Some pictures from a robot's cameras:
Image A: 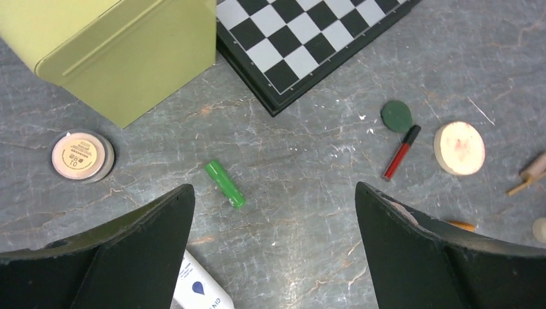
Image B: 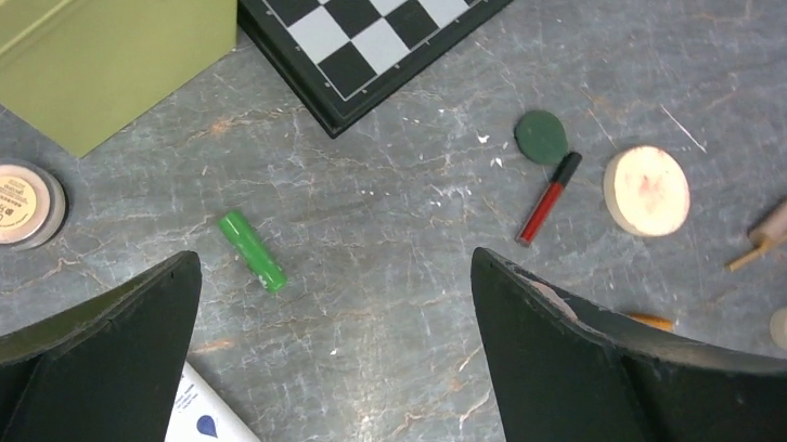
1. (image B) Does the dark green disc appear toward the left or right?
Right.
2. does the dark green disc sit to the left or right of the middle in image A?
Right.
